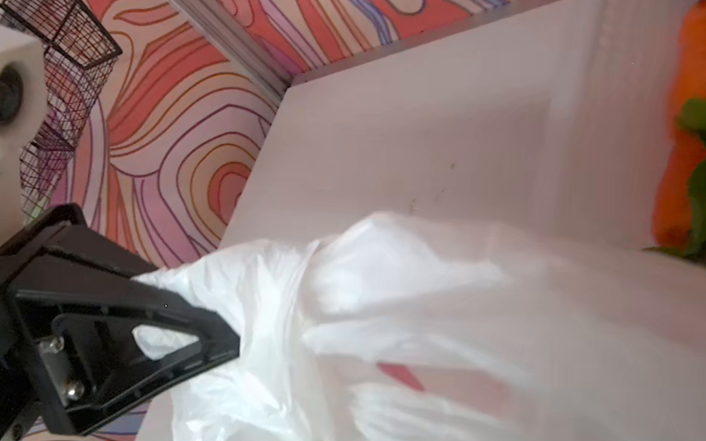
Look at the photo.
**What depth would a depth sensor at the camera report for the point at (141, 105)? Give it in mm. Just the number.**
697

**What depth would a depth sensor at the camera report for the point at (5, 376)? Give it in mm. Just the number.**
159

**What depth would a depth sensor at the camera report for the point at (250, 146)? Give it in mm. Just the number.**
840

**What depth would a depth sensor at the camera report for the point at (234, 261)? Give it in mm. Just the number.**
161

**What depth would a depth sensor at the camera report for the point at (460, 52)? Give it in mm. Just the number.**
613

